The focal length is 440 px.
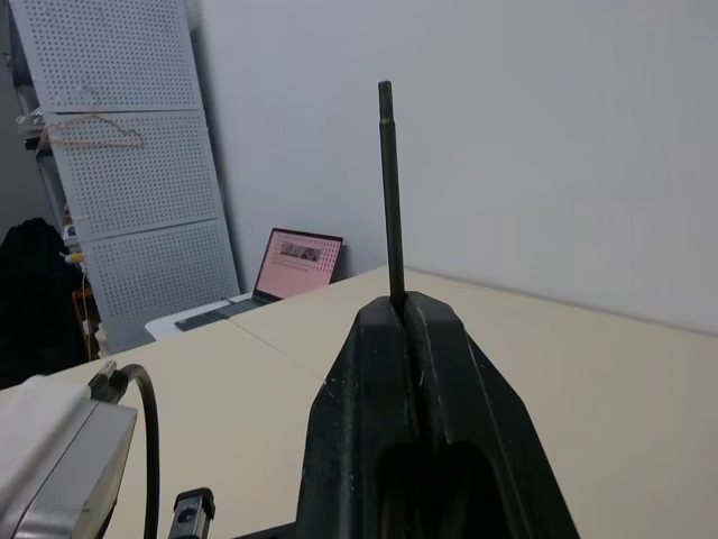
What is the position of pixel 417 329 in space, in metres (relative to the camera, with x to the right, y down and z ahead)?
(0.012, 0.010, 0.079)

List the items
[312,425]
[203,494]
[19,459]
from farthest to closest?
[203,494], [19,459], [312,425]

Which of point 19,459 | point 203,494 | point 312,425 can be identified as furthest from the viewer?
point 203,494

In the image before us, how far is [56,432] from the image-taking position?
0.113m

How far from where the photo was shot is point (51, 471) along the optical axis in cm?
10.4

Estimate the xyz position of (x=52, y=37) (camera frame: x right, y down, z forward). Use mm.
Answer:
(-786, -617, 1147)

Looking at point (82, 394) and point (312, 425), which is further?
point (82, 394)

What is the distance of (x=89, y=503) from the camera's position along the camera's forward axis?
103mm

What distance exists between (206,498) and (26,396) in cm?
9.7

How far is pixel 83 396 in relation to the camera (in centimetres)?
12.8

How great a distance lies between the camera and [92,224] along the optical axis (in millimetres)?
1276

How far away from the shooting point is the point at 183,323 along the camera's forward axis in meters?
1.134

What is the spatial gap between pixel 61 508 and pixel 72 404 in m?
0.032

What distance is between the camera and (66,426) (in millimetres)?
117

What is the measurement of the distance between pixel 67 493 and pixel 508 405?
101 millimetres

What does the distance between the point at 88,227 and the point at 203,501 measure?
131.1 cm

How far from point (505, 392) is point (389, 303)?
0.033m

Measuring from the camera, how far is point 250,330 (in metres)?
0.718

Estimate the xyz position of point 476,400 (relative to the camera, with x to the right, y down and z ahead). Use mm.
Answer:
(18, 18, 63)

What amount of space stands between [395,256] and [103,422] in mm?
96

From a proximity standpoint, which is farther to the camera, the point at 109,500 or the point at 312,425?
the point at 109,500

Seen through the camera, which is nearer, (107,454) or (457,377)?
(457,377)

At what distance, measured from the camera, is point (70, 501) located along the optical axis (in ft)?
0.326
